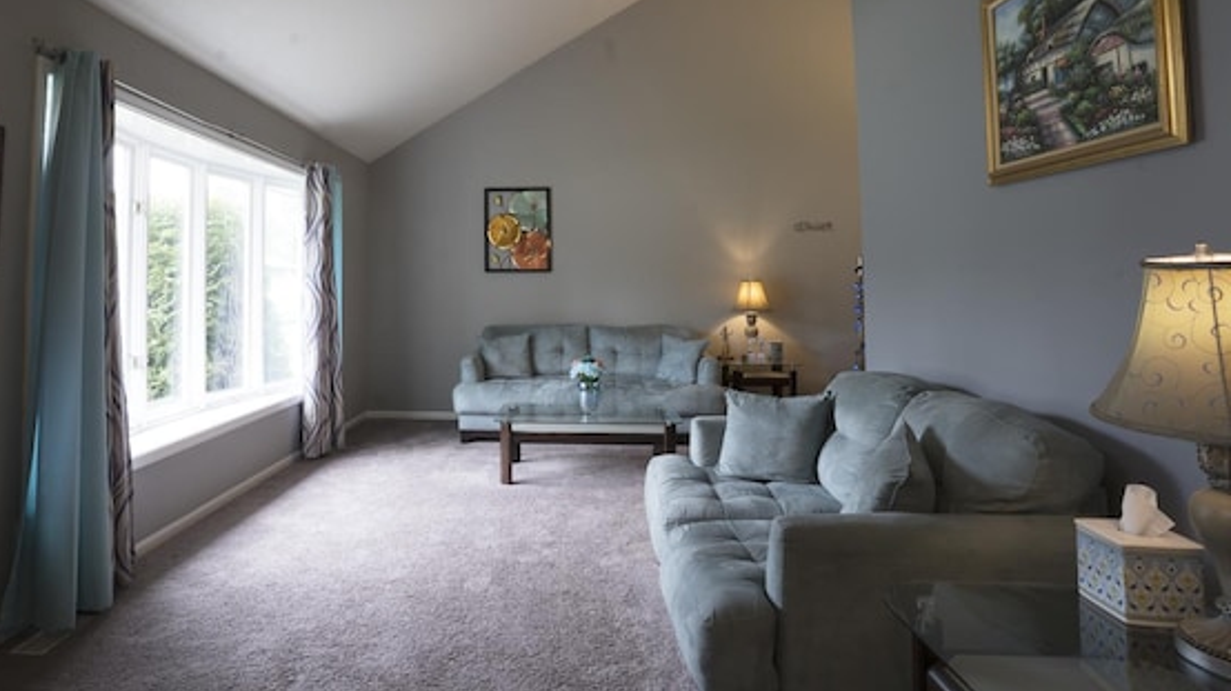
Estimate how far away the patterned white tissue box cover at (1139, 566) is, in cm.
128.9
